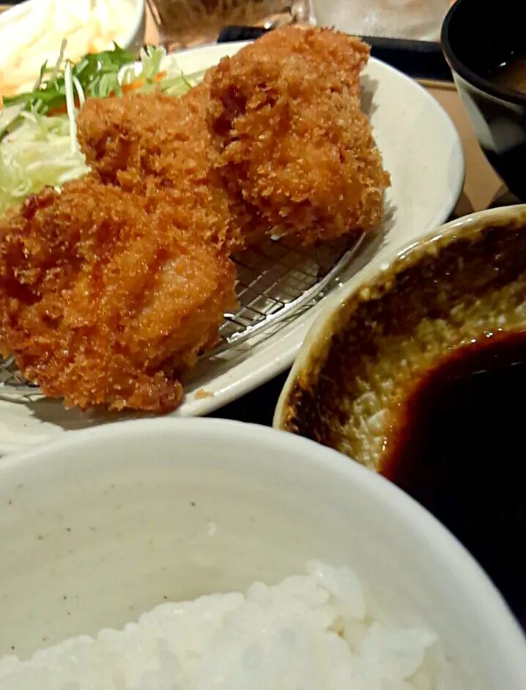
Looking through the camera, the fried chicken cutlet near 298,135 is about 35.0 cm away.
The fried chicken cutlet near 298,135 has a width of 7.5 cm.
